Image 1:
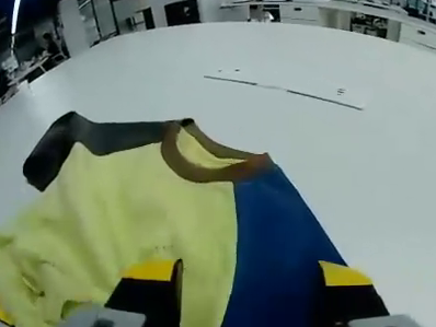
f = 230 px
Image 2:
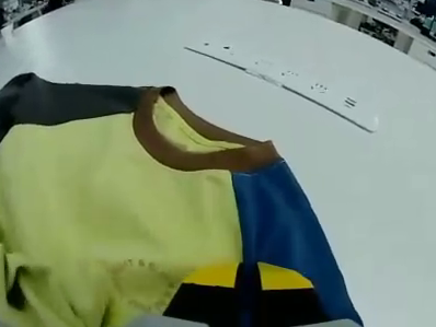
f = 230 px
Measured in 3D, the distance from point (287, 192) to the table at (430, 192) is 164 millimeters.
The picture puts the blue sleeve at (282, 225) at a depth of 137 millimeters.
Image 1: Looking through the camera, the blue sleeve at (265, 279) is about 128 millimeters away.
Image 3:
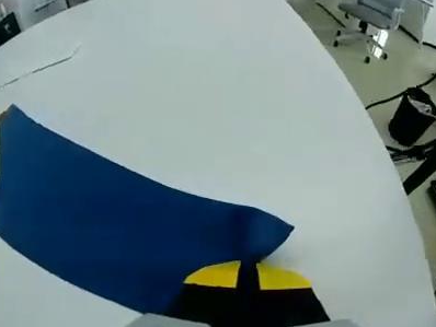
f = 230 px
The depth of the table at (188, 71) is 287 millimeters.
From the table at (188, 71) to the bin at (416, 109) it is 1274 millimeters.
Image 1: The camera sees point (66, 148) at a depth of 296 millimeters.
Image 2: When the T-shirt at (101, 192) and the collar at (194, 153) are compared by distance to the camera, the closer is the T-shirt.
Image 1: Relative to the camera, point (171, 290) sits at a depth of 80 millimeters.
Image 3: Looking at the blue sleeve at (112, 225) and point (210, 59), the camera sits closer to the blue sleeve at (112, 225).
